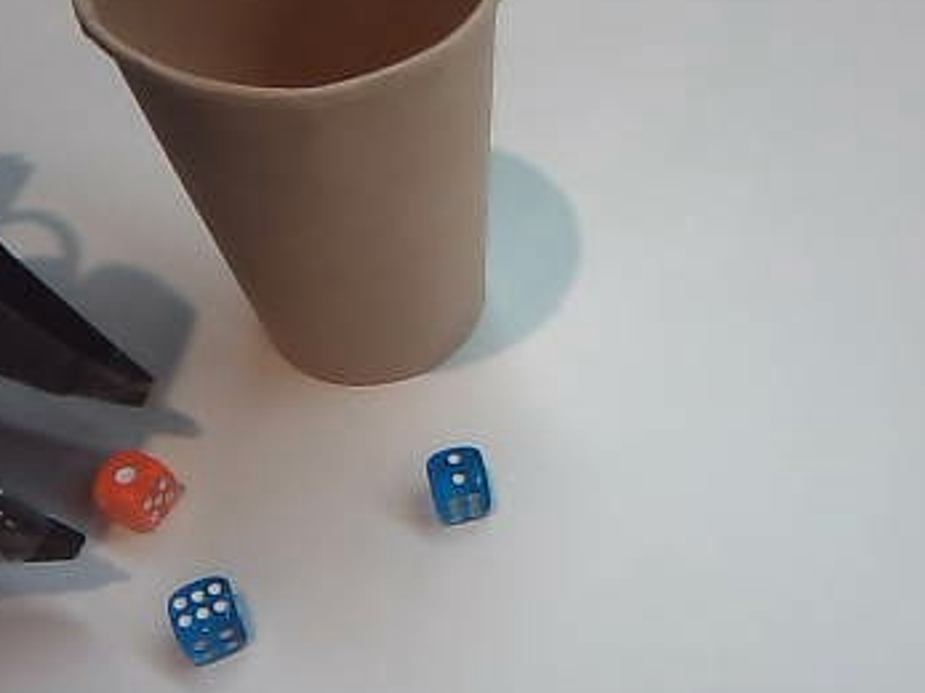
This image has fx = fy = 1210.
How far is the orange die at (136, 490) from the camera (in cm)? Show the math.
Actual size ≈ 1.7 cm
Edge pixels: (106, 461), (165, 519)
Size in pixels = √((165 - 106)² + (519 - 461)²) = 83 px
Distance from the camera = focal length · actual size / size in pixels = 1210 · 1.7 / 83 = 24.8 cm
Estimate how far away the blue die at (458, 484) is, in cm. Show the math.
Actual size ≈ 1.5 cm
Edge pixels: (450, 450), (468, 519)
Size in pixels = √((468 - 450)² + (519 - 450)²) = 71 px
Distance from the camera = focal length · actual size / size in pixels = 1210 · 1.5 / 71 = 25.6 cm
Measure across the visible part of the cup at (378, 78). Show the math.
Actual size ≈ 6.8 cm
Edge pixels: (191, 192), (494, 8)
Size in pixels = √((494 - 191)² + (192 - 8)²) = 354 px
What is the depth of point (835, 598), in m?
0.238
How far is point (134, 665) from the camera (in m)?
0.234
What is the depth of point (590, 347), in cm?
27.9
